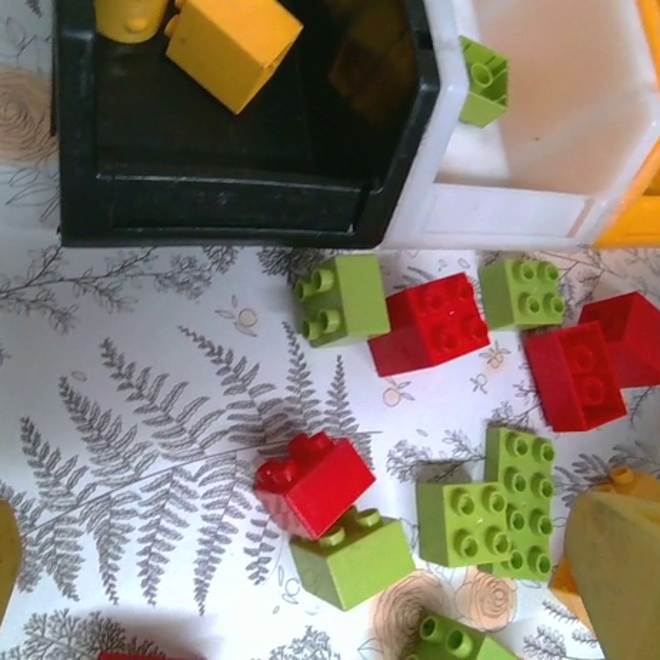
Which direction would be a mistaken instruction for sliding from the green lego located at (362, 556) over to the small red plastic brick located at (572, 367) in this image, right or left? Left
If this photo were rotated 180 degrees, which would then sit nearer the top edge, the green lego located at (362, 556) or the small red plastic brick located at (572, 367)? The green lego
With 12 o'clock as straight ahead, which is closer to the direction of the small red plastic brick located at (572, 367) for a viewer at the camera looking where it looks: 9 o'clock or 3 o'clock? 3 o'clock
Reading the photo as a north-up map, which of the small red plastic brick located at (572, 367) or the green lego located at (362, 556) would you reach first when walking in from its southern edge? The green lego
